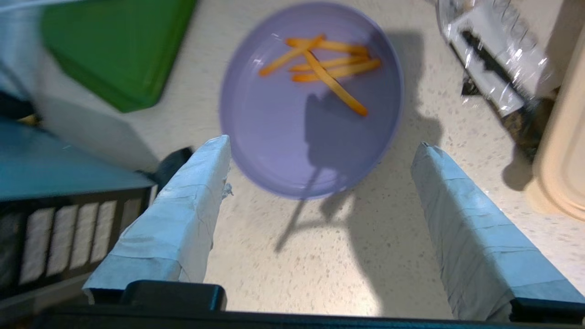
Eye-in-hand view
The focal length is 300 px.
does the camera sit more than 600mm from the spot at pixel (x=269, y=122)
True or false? false
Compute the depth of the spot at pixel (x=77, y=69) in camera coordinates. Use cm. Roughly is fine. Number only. 45
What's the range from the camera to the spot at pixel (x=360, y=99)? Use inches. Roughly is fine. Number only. 12
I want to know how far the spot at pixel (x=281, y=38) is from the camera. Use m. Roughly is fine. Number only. 0.33
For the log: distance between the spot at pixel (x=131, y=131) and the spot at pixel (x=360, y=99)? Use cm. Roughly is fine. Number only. 34
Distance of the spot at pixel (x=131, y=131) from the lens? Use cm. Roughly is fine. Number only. 44
